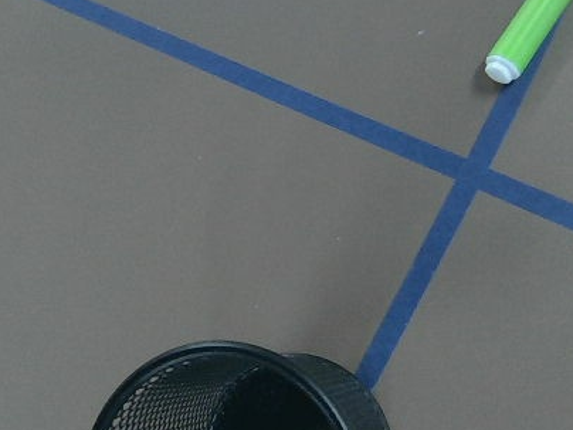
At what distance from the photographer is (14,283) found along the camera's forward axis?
328 mm

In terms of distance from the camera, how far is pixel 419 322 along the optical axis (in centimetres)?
27.3

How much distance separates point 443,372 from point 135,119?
0.616 feet

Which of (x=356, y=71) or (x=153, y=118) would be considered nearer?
(x=356, y=71)

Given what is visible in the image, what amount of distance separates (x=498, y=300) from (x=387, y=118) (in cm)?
9.1

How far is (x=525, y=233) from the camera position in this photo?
0.884ft

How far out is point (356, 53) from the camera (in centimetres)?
30.4

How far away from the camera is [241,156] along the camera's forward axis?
0.309m

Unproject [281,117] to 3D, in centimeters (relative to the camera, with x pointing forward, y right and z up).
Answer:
(30.7, -0.2, 4.5)

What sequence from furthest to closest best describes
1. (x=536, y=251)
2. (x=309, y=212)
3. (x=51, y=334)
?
(x=51, y=334)
(x=309, y=212)
(x=536, y=251)

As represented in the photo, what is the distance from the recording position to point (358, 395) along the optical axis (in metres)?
0.260

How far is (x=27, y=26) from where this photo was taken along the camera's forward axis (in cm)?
35.6

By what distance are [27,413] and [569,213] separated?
10.28 inches

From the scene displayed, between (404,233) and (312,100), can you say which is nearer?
(404,233)

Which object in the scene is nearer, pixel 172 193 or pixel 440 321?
pixel 440 321

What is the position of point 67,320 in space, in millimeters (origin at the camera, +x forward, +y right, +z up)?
(316, -107, -51)

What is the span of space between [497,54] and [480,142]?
3.6cm

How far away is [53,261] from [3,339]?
0.046 metres

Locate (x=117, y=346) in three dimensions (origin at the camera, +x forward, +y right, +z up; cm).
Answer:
(30.7, -8.0, -6.2)

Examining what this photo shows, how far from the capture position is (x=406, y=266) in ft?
0.917

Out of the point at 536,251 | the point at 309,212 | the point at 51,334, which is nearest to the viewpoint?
the point at 536,251

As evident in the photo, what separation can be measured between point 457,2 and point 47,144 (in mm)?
211

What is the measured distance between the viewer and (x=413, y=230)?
28.1 centimetres
